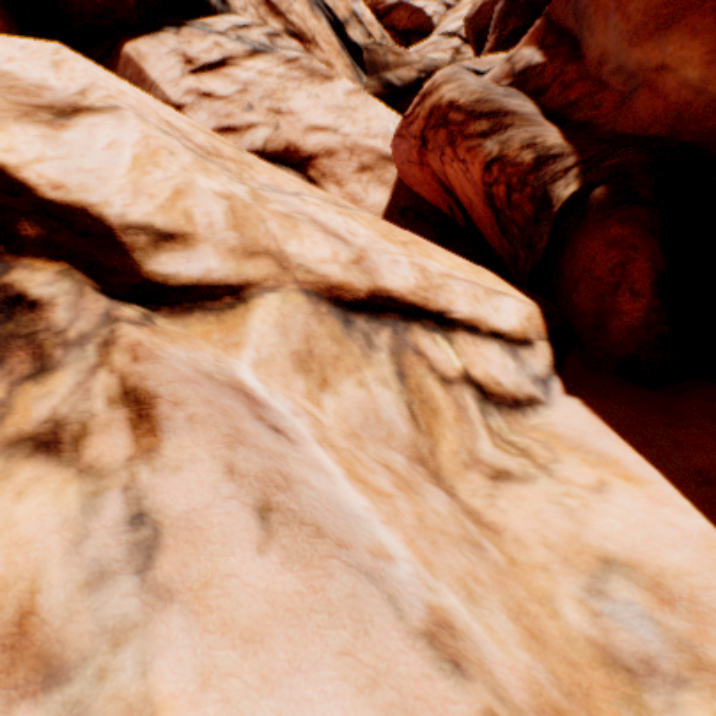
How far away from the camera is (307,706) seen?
2.23m

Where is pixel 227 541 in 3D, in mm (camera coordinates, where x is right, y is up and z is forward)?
(-615, -832, 2696)

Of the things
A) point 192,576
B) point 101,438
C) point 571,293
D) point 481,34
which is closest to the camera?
point 192,576

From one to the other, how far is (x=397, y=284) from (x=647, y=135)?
346cm

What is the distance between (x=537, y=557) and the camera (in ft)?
11.6

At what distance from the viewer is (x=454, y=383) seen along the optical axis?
4979mm

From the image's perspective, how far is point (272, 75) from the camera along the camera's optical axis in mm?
12228

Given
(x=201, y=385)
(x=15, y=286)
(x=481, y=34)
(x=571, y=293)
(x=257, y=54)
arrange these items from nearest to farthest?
(x=201, y=385), (x=15, y=286), (x=571, y=293), (x=257, y=54), (x=481, y=34)

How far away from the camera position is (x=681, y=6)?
219 inches

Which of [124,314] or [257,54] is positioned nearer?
[124,314]

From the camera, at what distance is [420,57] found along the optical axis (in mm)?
20435

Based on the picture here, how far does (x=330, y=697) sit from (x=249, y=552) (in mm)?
676

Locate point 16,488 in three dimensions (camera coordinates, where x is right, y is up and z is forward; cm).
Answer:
(-184, -69, 300)

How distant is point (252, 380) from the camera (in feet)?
13.7

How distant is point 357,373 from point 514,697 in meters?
2.63

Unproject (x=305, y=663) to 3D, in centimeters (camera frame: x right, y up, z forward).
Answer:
(-22, -116, 232)

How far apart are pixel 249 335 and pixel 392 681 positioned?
114 inches

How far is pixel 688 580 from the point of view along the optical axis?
330cm

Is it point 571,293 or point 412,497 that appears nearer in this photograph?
point 412,497

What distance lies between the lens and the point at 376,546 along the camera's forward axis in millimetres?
2839

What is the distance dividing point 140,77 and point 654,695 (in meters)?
13.3

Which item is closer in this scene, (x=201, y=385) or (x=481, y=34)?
(x=201, y=385)

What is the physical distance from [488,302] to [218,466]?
3.80 metres
